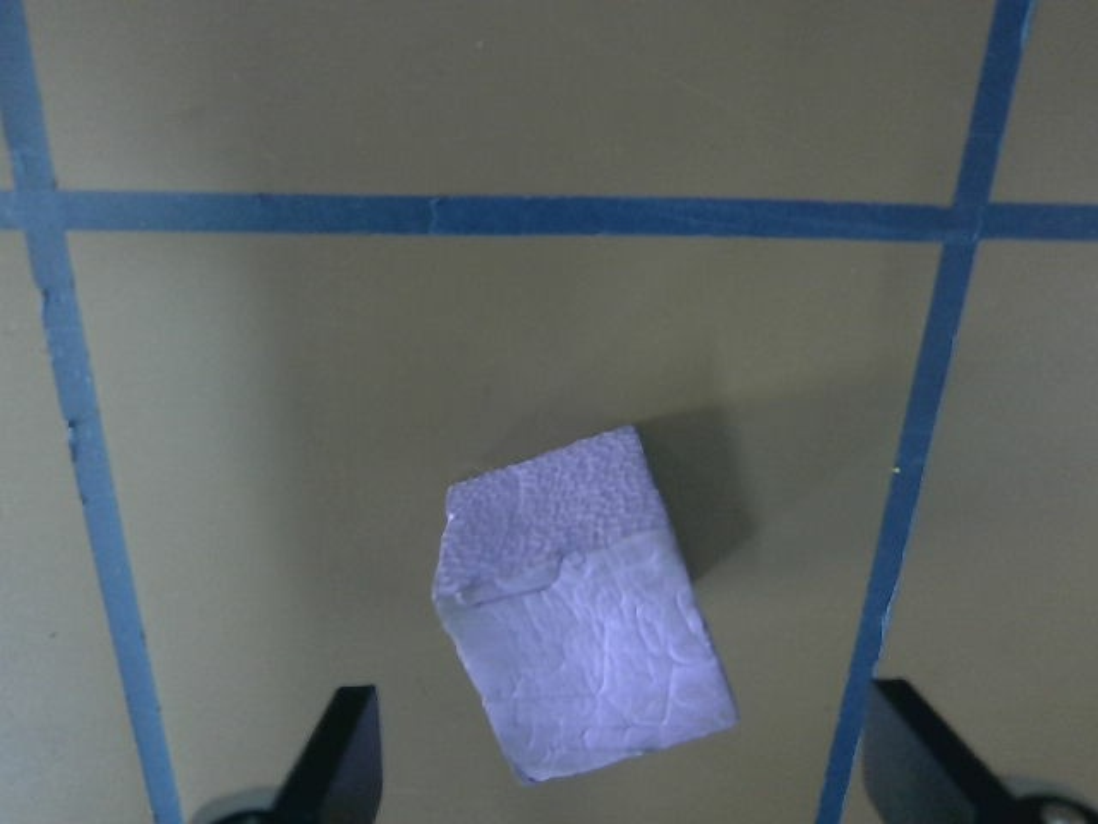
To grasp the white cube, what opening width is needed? The width of the white cube is 5.5 cm.
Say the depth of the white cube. From the lens, the white cube is about 17.8 cm away.
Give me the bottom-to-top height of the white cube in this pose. In this pose, the height of the white cube is 6.3 cm.
